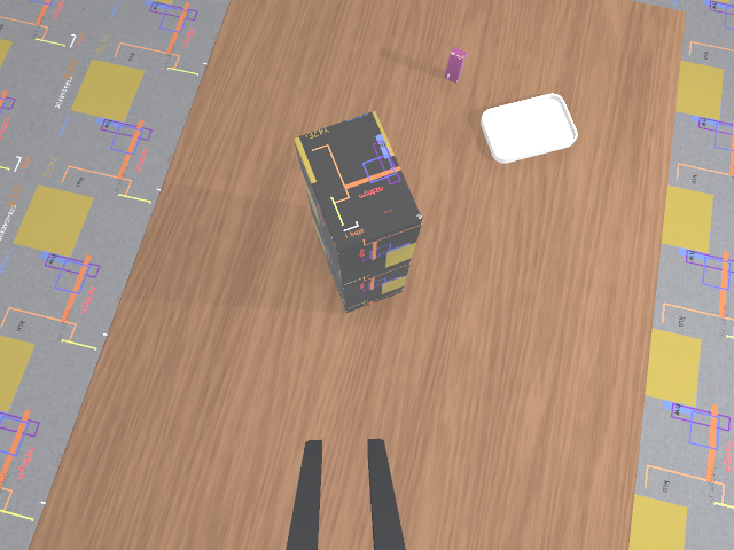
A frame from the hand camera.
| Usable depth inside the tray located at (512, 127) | 0.3 in |
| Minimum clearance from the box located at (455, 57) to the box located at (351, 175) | 8.9 in |
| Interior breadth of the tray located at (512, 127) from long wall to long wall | 2.8 in |
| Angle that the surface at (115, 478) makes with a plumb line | 90° |
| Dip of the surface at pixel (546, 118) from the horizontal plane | 0° |
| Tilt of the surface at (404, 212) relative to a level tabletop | 0° |
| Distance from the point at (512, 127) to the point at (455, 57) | 4.6 in |
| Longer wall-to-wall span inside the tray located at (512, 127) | 4.3 in |
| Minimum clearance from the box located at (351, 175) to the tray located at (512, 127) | 7.1 in |
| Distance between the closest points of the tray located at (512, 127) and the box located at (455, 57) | 2.3 in |
